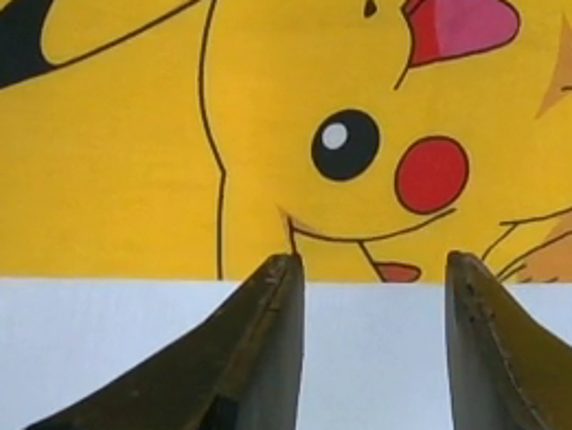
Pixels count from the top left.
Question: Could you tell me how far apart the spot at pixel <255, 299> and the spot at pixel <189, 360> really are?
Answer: 2.3 centimetres.

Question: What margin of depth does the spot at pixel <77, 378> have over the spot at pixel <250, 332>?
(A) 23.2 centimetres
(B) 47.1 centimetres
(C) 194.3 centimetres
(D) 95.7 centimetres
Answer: A

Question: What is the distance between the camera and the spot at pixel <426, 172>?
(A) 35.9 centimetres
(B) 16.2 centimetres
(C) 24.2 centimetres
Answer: A

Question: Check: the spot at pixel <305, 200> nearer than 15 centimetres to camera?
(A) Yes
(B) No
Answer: B

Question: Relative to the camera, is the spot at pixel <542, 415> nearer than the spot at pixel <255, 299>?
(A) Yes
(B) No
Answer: A

